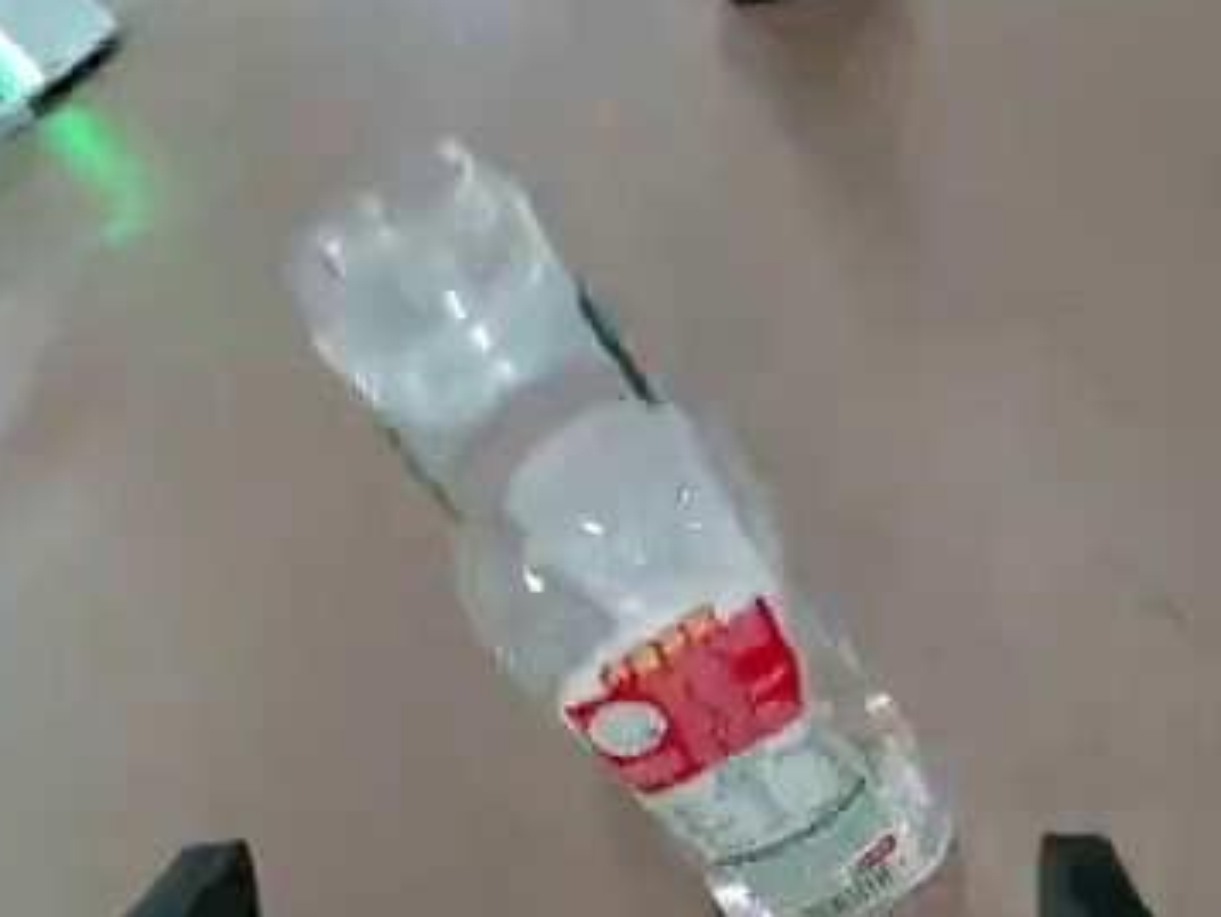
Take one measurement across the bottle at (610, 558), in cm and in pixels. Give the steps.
Real size ≈ 5.3 cm
Opposite edges: (486, 642), (742, 471)
Size in the image = √((742 − 486)² + (642 − 471)²) = 308 px
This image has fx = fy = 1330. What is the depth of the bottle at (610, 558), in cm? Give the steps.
Distance from the camera = focal length × real size ÷ size in the image = 1330 × 5.3 ÷ 308 = 22.9 cm
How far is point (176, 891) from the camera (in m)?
0.127
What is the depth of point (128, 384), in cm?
65.6
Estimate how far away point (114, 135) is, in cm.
97.1
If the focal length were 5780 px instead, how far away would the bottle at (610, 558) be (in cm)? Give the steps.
Distance from the camera = focal length × real size ÷ size in the image = 5780 × 5.3 ÷ 308 = 99.5 cm
